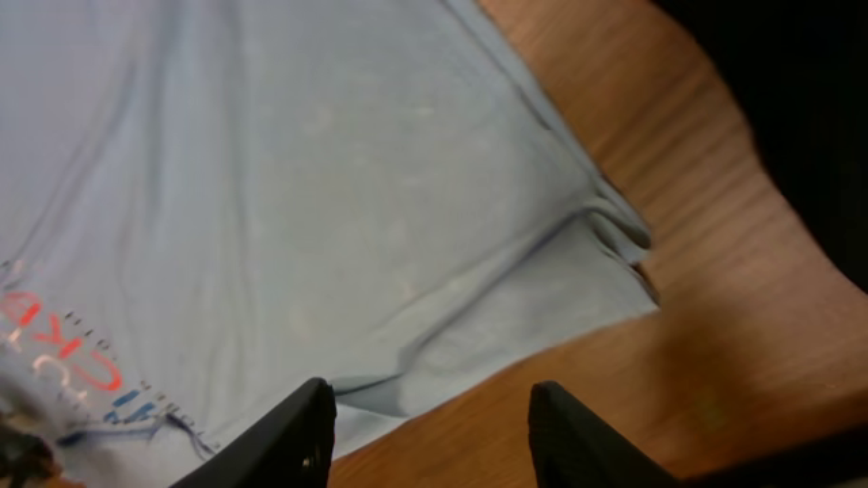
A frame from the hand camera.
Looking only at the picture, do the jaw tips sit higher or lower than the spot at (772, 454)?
higher

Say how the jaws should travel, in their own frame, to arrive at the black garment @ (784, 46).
right by 12.8 centimeters, up by 7.0 centimeters, forward by 10.2 centimeters

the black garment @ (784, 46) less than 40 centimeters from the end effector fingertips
yes

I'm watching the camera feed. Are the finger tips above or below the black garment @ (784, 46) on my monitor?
below

